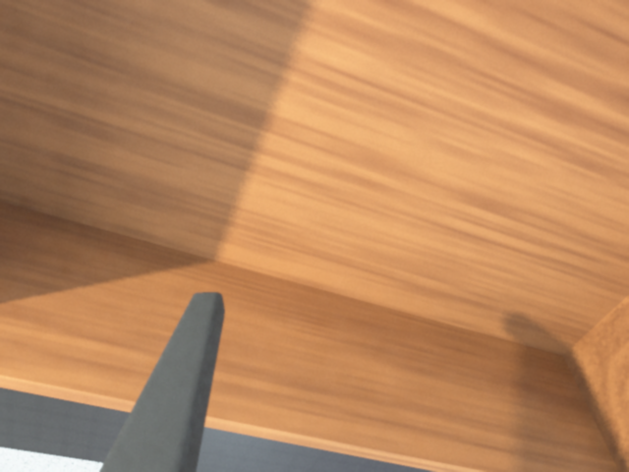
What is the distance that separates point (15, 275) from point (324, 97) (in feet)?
0.40

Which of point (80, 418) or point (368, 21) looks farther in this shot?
point (80, 418)

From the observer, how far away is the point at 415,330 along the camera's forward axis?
238 mm

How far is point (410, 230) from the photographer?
21.5cm

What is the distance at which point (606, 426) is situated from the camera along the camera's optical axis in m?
0.23

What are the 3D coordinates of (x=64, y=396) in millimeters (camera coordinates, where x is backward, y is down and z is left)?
(-160, 49, 77)

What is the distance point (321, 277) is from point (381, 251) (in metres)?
0.03

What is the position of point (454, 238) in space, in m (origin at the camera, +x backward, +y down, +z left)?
(-0.218, 0.001, -0.059)

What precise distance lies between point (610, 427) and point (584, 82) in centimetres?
15.2

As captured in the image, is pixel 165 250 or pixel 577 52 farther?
pixel 165 250

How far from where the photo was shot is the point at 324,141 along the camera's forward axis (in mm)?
188

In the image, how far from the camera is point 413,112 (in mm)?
182

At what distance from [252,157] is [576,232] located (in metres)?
0.14

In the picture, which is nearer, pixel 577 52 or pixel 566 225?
pixel 577 52

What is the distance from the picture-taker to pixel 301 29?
0.537 ft

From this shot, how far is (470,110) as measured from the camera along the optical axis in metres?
0.18

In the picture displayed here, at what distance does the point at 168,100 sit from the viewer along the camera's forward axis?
17.8 centimetres
